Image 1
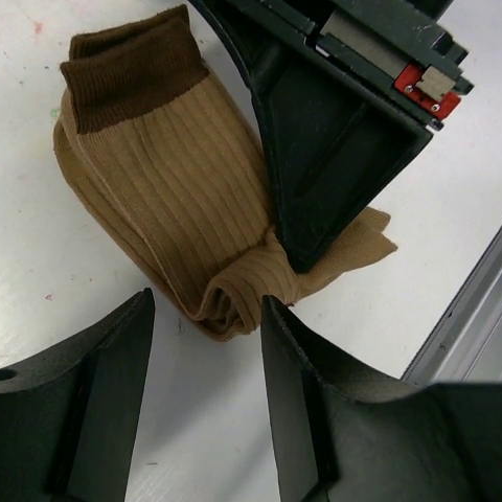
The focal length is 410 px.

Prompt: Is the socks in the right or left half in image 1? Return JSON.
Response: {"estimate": "left"}

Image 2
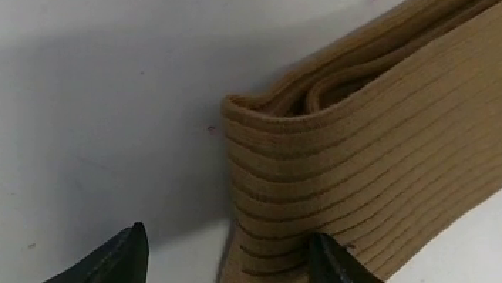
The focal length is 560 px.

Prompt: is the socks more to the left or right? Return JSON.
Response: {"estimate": "right"}

